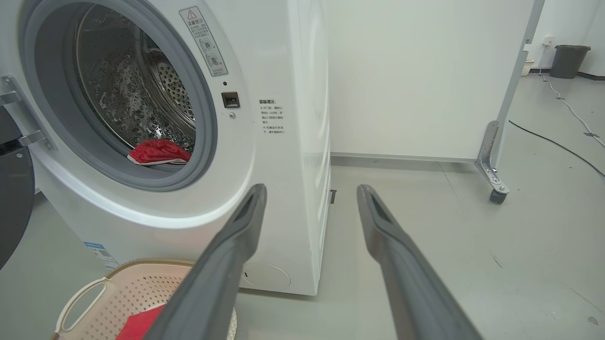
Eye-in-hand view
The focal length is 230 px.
I'd like to know the distance between pixel <195, 23> and pixel <525, 323>.
A. 0.513 m
B. 0.781 m
C. 0.337 m
D. 1.189 m
B
I'd like to know the distance between pixel <284, 117> and pixel <216, 150>.
A. 0.133 m
B. 0.200 m
C. 0.300 m
A
I'd like to know the distance between pixel <531, 242> and pixel <164, 105>.
A. 2.432 m
B. 1.674 m
C. 1.152 m
D. 3.533 m
C
Which one is deeper in the image, pixel <531, 242> or pixel <525, 323>?
A. pixel <531, 242>
B. pixel <525, 323>
A
Next: pixel <284, 117> or pixel <133, 74>, which is closer to the camera?
A. pixel <133, 74>
B. pixel <284, 117>
B
Depth estimate for pixel <195, 23>, please.
A. 0.264 m
B. 0.407 m
A
